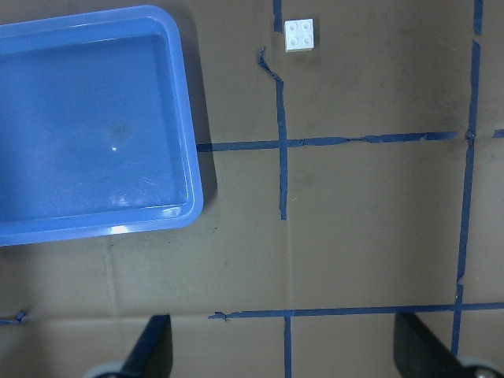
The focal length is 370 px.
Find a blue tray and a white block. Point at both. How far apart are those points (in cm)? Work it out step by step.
Blue tray: pixel (98, 157), depth ≈ 48.1 cm
White block: pixel (298, 31), depth ≈ 42.5 cm
Gap across the image ≈ 29.2 cm
Depth gap = 48.1 − 42.5 = 5.6 cm
Distance = √(gap across the image² + depth gap²) = √(29.2² + 5.6²) = 29.7 cm
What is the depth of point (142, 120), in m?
0.469
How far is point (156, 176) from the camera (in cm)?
48.4
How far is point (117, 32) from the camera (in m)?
0.438
